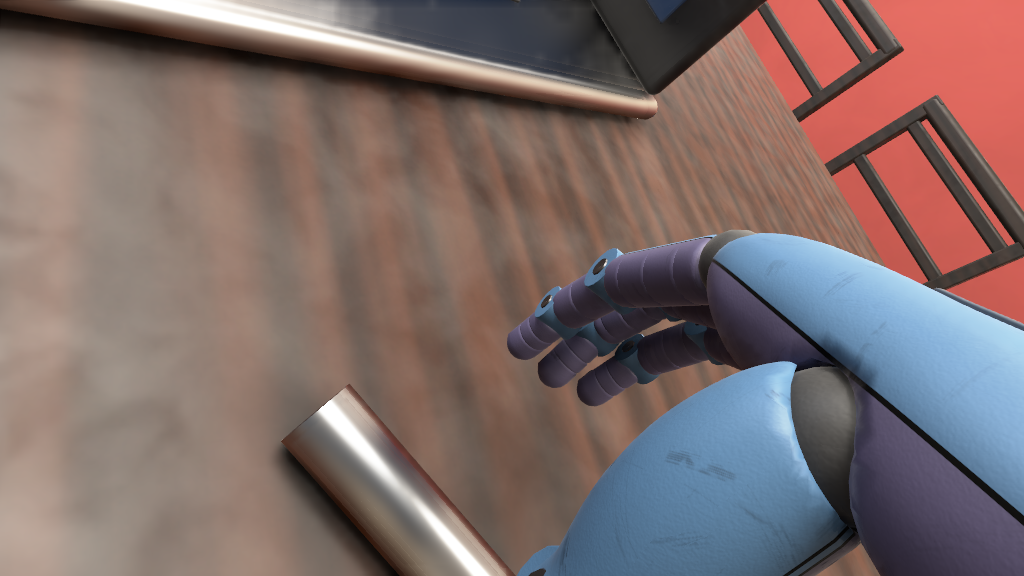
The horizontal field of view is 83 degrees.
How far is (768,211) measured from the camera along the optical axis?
0.679 meters

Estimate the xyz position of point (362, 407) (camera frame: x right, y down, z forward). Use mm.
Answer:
(-50, 40, 191)

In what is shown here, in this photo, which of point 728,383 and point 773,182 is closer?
point 728,383

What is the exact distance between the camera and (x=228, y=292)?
20.8 centimetres

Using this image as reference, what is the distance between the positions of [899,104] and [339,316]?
272.3 cm

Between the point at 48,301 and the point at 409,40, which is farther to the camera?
the point at 409,40

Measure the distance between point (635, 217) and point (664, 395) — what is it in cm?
15.2

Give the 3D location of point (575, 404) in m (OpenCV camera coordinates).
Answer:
(0.033, 0.060, 0.299)

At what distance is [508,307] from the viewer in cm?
30.2

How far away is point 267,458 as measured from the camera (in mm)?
190

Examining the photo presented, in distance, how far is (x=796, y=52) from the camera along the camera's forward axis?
183.0cm

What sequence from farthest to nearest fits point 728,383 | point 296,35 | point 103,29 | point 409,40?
point 409,40 → point 296,35 → point 103,29 → point 728,383

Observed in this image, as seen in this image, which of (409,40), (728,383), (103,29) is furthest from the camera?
(409,40)

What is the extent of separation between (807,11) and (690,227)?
2646 millimetres

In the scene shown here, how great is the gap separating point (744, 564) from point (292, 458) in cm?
15.9

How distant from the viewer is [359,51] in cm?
29.3

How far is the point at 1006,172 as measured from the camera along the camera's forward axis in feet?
6.723

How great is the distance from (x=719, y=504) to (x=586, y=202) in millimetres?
343

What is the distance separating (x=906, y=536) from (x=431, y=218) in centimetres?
25.6

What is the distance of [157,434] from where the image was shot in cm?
17.3

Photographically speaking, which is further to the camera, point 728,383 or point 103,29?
point 103,29

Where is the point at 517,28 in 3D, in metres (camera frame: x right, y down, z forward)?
(0.004, -0.187, 0.416)

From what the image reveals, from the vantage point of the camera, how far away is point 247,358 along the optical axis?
20.1 centimetres
